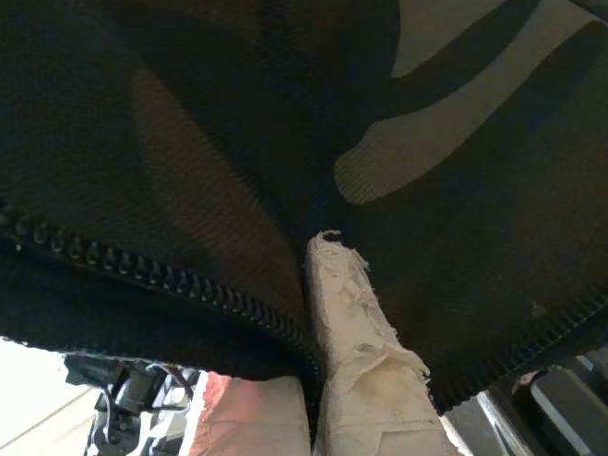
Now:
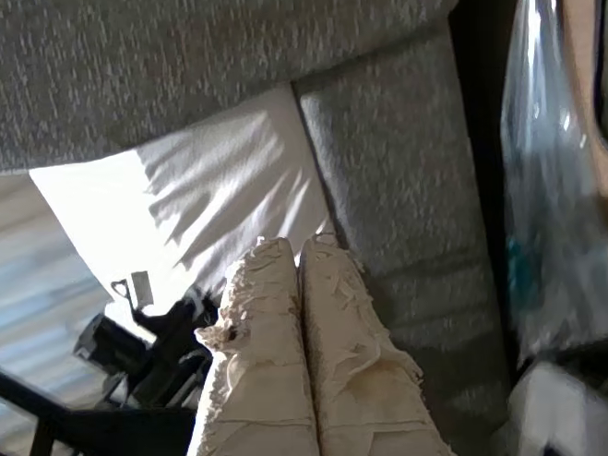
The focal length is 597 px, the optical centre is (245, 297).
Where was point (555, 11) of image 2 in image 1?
out of view
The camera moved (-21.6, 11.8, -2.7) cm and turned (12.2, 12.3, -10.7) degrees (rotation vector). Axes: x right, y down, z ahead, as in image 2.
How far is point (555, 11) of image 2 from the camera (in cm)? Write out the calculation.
Same point in image 1: out of view, so can't triangulate
Depth ~ 68.8 cm
